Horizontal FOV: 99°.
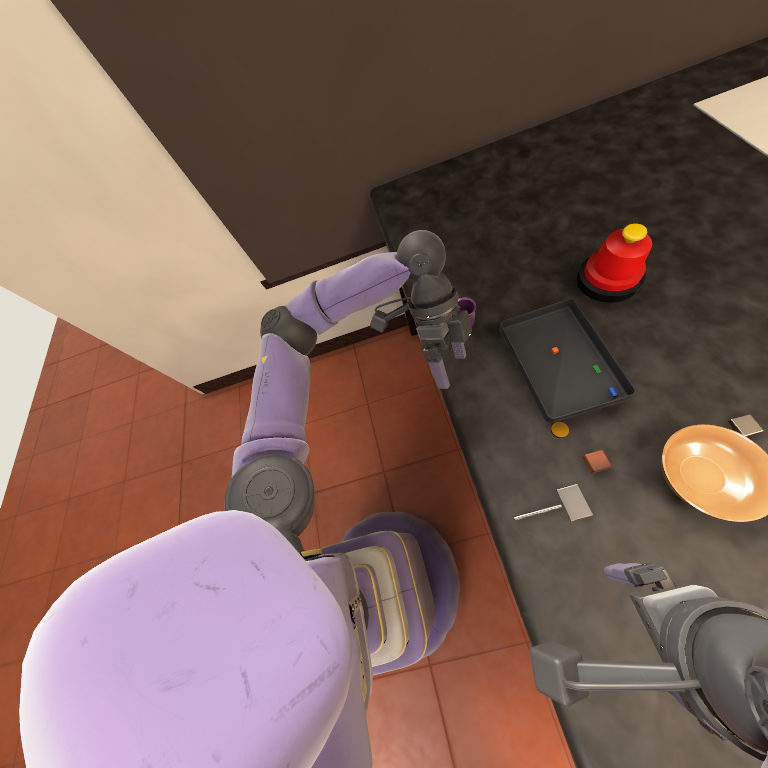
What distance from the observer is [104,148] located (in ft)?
2.490

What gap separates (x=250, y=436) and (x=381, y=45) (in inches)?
34.72

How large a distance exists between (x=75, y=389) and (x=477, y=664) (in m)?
2.510

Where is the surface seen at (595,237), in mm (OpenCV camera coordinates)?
(475, -329, 728)

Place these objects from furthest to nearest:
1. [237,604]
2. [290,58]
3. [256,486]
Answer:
[290,58]
[256,486]
[237,604]

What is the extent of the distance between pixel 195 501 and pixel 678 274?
1834 millimetres

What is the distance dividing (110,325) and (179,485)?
773 millimetres

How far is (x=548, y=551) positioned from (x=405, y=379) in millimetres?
1048

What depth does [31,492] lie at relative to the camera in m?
1.709

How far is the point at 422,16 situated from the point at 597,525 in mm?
1048

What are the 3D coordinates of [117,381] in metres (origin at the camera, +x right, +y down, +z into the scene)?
(-1.573, -0.015, 1.913)

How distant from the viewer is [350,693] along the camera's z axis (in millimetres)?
278

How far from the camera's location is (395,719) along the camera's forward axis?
1016 millimetres

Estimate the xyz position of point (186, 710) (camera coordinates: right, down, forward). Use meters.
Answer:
(-0.060, 0.099, 0.099)

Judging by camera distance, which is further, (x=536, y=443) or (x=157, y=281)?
(x=157, y=281)

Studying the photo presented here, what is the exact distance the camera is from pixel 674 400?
555 mm

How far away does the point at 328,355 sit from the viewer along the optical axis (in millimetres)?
1655

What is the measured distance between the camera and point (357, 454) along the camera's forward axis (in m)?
1.403

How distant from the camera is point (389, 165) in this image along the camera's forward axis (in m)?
0.934

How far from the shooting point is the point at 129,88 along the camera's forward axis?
67.7cm

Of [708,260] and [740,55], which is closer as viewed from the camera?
[708,260]

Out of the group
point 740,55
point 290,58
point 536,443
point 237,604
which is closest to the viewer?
point 237,604
